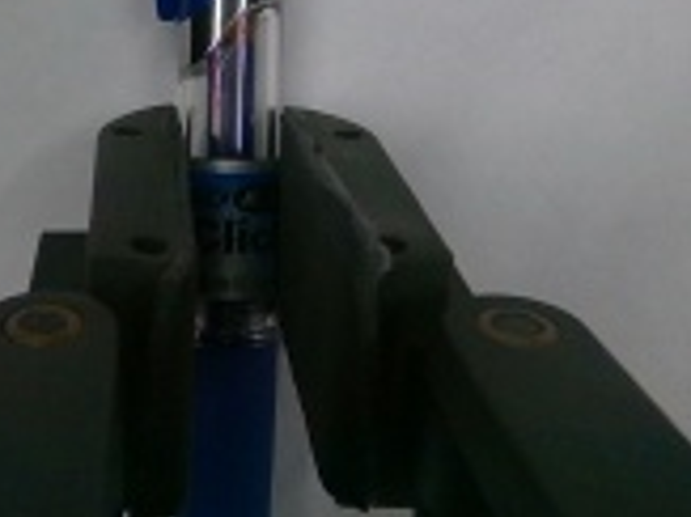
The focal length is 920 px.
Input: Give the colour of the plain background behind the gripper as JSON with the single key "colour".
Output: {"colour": "grey"}
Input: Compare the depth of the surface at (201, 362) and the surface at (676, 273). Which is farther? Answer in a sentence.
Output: For the surface at (201, 362) versus the surface at (676, 273), the deeper object is the surface at (676, 273).
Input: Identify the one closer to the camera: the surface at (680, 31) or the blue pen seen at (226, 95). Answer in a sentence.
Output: Checking the surface at (680, 31) against the blue pen seen at (226, 95), the one with less depth is the blue pen seen at (226, 95).
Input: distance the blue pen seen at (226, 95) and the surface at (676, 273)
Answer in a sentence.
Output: The distance of the blue pen seen at (226, 95) from the surface at (676, 273) is about 0.060 m.
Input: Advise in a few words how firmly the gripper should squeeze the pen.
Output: Gently but securely, to avoid cracking it
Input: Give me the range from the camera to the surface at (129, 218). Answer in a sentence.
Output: From where the picture was taken, the surface at (129, 218) is about 0.077 m away.
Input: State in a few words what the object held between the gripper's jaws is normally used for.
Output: Writing or drawing
